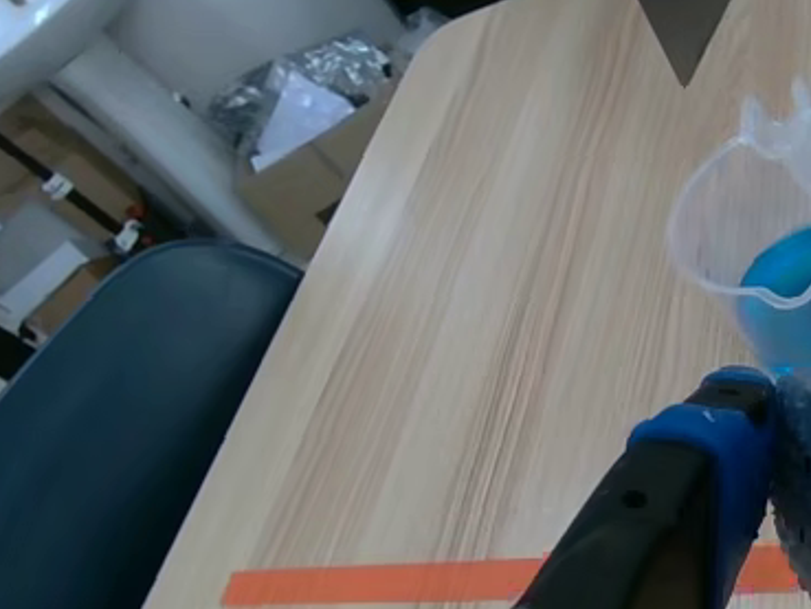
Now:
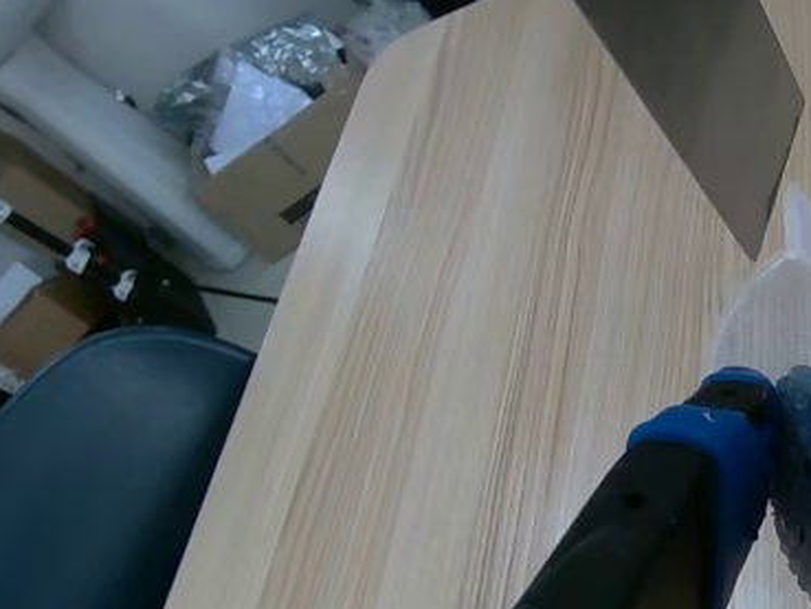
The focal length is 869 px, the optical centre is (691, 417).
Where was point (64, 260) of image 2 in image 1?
[114, 238]
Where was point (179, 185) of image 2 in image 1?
[223, 182]
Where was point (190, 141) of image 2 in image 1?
[237, 142]
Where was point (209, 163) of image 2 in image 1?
[255, 162]
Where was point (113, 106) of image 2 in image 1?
[169, 105]
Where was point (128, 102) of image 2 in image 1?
[184, 102]
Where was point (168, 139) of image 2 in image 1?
[217, 139]
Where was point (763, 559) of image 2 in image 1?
hidden
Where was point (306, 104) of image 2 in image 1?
[350, 112]
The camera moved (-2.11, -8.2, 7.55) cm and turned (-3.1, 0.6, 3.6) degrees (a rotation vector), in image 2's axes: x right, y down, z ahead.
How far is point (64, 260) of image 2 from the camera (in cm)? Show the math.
Same point in image 1: (114, 238)
Lens distortion: too large to triangulate
Depth by eye: about 158.2 cm
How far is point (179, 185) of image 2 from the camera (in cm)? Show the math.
Same point in image 1: (223, 182)
Lens distortion: small
Without the rotation = (223, 182) rotated by (3.1, -0.6, -3.6) degrees = (188, 160)
Shift in y = 160 - 185 = -25 px
Pixels from centre = 160 - 417 = -257 px
Depth = (focal length * move down - pixels from centre * move ahead) / shift = (869 * (-8.2) - (-257) * 7.55) / (-25) = (-7125.8 - (-1940.35)) / (-25) = -5185.45 / (-25) = 207.4 cm
